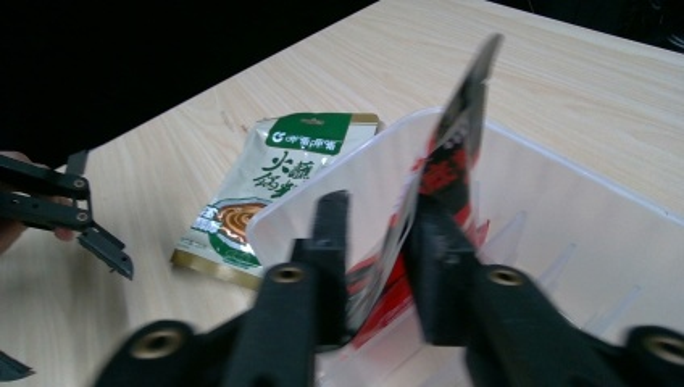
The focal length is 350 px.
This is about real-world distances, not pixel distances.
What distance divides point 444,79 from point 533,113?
0.093 meters

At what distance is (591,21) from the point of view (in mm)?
1077

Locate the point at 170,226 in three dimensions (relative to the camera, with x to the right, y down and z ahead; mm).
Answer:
(-148, 29, 302)

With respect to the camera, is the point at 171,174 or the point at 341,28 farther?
the point at 341,28

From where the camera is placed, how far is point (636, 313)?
146 millimetres

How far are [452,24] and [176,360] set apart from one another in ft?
1.505

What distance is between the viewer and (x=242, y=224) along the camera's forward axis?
25.9 centimetres

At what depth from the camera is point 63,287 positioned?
0.284 meters

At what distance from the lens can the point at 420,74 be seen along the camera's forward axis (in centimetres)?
36.5

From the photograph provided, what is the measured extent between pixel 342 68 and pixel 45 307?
0.356 metres

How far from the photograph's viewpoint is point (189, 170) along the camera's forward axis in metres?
0.347

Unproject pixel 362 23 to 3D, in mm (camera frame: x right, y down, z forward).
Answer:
(27, -229, 470)

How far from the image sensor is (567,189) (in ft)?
0.494

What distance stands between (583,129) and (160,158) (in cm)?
39.4

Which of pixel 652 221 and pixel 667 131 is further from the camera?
pixel 667 131

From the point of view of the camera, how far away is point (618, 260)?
143 millimetres

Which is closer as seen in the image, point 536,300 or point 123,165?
point 536,300
